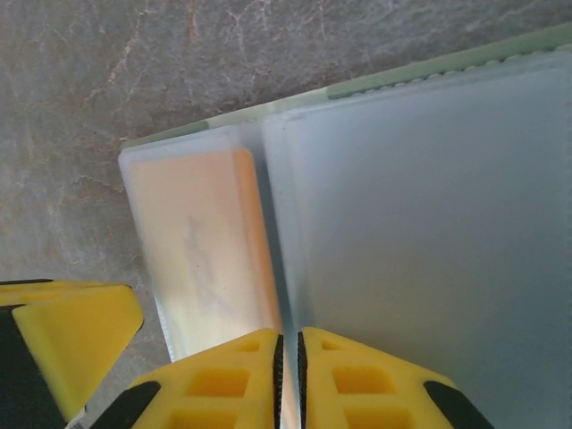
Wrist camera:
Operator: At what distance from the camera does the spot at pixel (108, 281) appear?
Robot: 19.6 centimetres.
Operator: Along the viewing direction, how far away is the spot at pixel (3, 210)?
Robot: 31.3 centimetres.
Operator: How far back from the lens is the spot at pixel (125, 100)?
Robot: 13.6 centimetres.
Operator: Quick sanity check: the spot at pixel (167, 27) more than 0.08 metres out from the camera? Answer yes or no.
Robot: Yes.
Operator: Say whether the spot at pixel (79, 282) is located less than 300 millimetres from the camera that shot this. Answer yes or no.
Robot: Yes.
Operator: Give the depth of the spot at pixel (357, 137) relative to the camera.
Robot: 7.2 centimetres.
